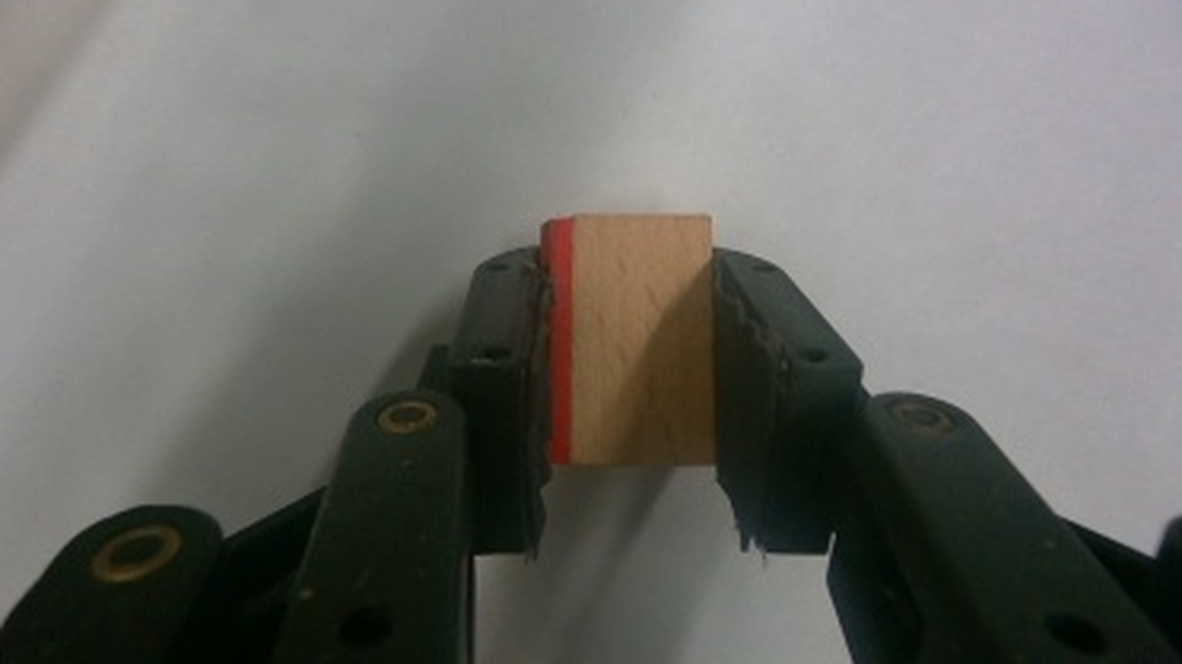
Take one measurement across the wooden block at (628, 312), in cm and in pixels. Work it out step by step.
Actual span ≈ 3.2 cm
Edges: (625, 213), (633, 463)
Span in the image = √((633 - 625)² + (463 - 213)²) = 250 px
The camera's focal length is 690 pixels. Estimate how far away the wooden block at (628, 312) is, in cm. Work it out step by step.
Distance from the camera = focal length · actual span / span in the image = 690 · 3.2 / 250 = 8.8 cm
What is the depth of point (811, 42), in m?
0.127
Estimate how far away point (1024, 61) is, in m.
0.127
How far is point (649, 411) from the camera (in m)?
0.086
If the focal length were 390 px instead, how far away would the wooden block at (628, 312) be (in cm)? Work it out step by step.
Distance from the camera = focal length · actual span / span in the image = 390 · 3.2 / 250 = 5.0 cm
